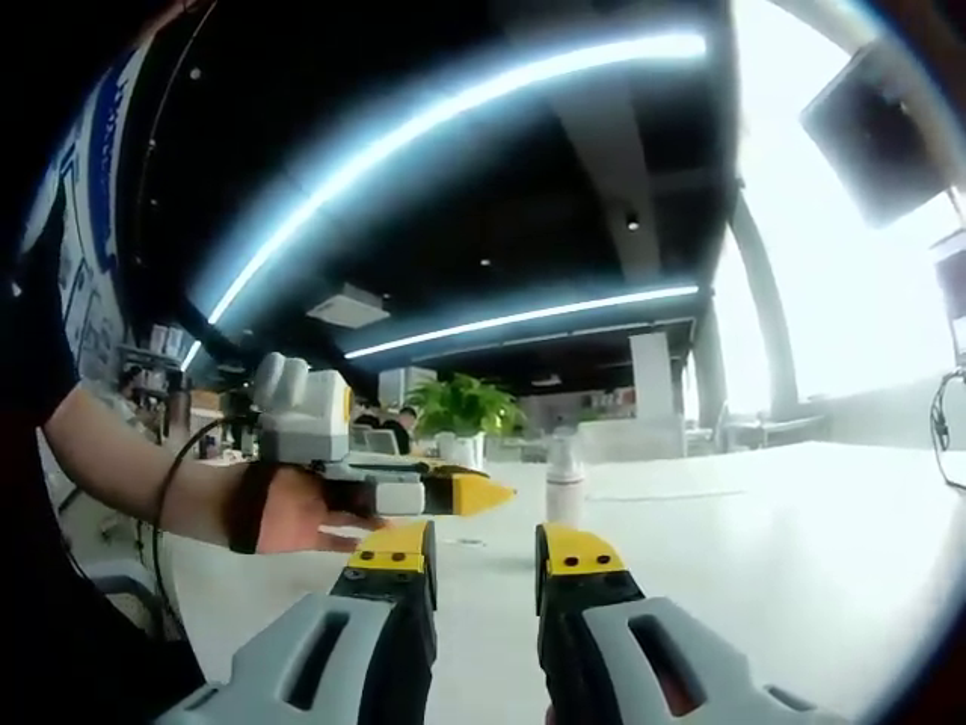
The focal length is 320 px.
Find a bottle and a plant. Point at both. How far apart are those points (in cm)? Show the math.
Bottle: pixel (565, 464), depth ≈ 27.3 cm
Plant: pixel (464, 407), depth ≈ 95.6 cm
Difference in the image plane ≈ 16.3 cm
Depth difference = 95.6 − 27.3 = 68.3 cm
Total distance = √(difference in the image plane² + depth difference²) = √(16.3² + 68.3²) = 70.2 cm
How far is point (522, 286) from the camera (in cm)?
381.9
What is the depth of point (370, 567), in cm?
7.4
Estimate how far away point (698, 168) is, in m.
1.945
